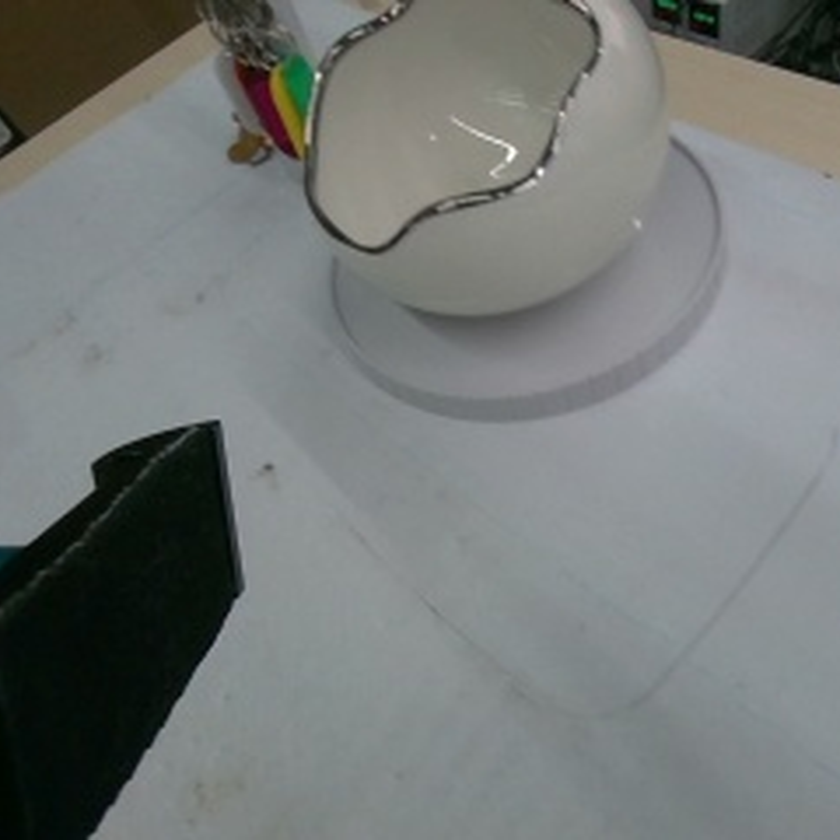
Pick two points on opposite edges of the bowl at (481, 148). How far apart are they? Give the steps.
True span ≈ 13.4 cm
Edge pixels: (302, 159), (666, 159)
Span in pixels = 666 - 302 = 364 px
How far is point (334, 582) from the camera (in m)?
0.27
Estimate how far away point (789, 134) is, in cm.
36.5
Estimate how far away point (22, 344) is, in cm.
37.4
